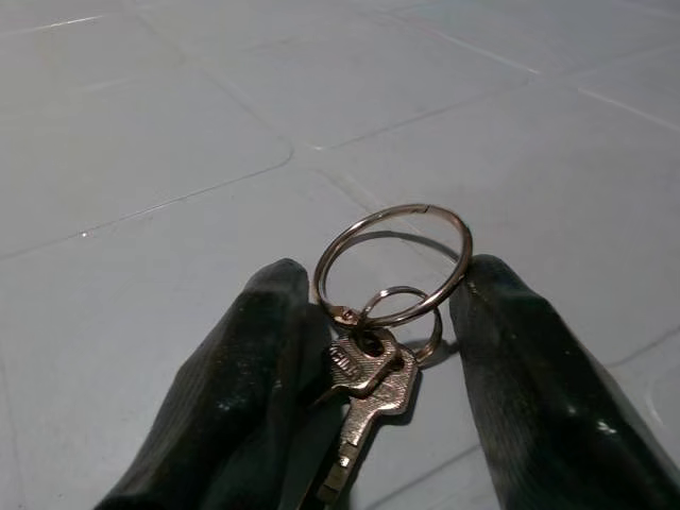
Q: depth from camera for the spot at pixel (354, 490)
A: 8.4 centimeters.
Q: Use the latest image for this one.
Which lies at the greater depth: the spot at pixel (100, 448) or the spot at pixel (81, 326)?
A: The spot at pixel (81, 326).
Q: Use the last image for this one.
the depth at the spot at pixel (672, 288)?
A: 10.9 centimeters.
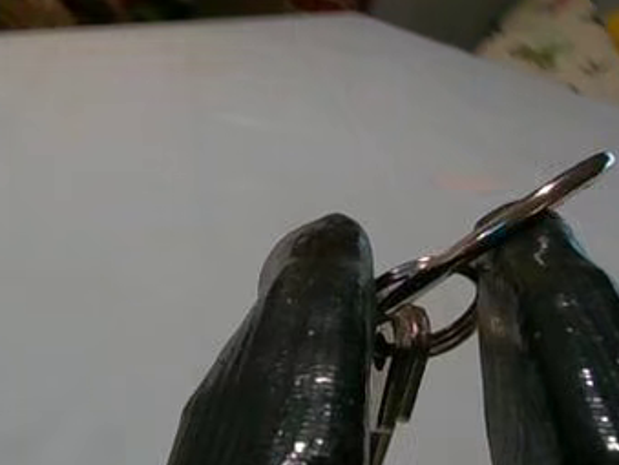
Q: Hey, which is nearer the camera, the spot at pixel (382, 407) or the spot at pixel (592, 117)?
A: The spot at pixel (382, 407).
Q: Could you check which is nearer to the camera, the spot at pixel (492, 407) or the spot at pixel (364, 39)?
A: The spot at pixel (492, 407).
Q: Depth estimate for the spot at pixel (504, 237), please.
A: 8.8 centimeters.
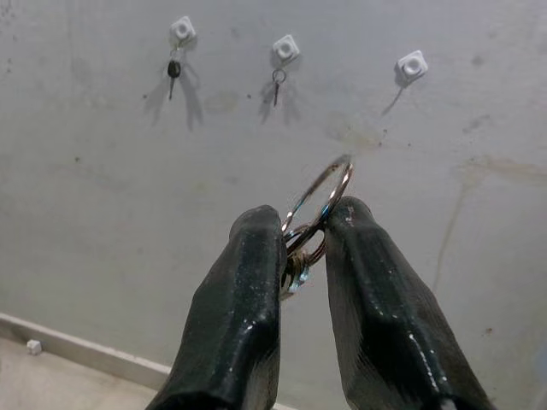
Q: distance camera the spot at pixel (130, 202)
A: 88.6 centimeters.
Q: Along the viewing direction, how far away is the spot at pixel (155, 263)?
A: 91.3 centimeters.
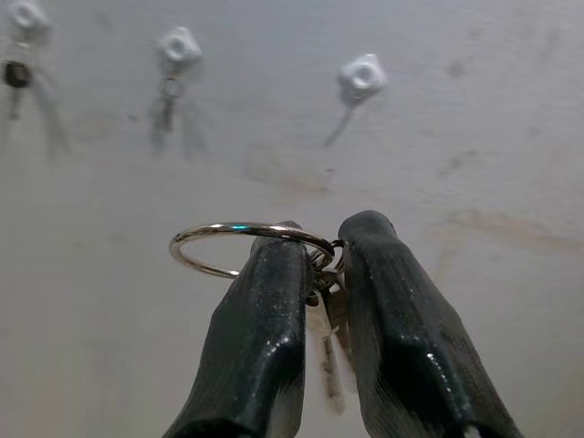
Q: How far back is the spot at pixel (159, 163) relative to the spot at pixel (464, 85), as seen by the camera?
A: 8.5 centimeters.
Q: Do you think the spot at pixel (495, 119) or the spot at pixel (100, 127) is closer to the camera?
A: The spot at pixel (495, 119).
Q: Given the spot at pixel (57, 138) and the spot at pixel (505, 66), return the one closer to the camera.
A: The spot at pixel (505, 66).
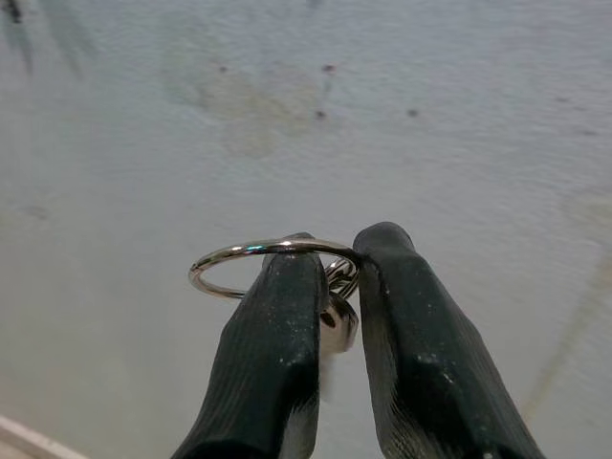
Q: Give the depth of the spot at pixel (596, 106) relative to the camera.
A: 17.3 centimeters.
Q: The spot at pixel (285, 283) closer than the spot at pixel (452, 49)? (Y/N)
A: Y.
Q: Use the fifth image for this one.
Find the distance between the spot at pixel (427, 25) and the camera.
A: 18.3 centimeters.
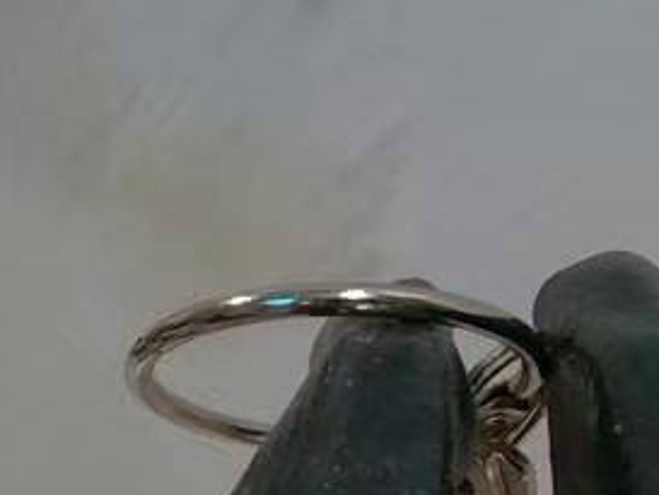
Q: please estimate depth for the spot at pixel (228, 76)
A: 18.9 centimeters.
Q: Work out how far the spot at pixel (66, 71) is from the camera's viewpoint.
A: 21.7 centimeters.
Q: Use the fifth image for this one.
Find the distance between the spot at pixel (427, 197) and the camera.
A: 22.1 centimeters.
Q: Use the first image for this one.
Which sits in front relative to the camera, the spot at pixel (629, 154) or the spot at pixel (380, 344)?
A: The spot at pixel (380, 344).
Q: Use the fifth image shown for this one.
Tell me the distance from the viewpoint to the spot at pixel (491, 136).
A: 19.5 centimeters.
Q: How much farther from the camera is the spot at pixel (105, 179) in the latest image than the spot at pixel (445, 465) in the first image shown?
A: 14.3 centimeters.
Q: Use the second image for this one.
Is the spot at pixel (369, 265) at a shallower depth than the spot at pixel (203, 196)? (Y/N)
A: Y.
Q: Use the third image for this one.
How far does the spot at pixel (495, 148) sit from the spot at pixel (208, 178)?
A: 60.7 centimeters.
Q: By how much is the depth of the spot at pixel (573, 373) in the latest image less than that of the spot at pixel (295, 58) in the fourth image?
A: 37.2 centimeters.
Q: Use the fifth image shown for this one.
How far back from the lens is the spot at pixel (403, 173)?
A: 22.1 centimeters.
